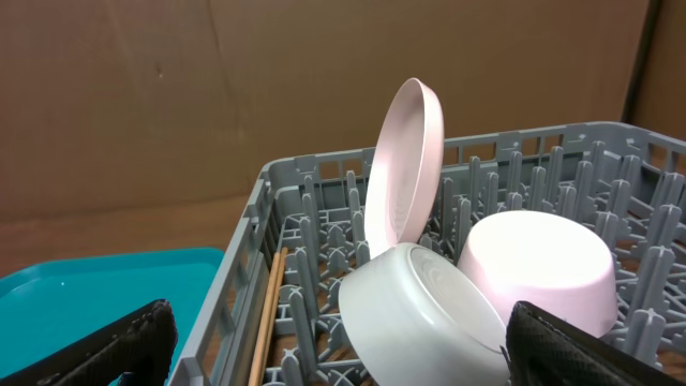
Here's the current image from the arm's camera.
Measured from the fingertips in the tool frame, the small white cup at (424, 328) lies 0.043 meters right, 0.065 meters down and 0.060 meters forward.
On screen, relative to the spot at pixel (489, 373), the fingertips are higher.
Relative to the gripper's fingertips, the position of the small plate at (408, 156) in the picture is higher.
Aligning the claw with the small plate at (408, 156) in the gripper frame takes 0.069 meters right and 0.044 meters down.
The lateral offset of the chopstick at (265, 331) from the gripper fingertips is 0.066 meters left.
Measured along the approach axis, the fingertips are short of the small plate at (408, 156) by 0.270 meters.
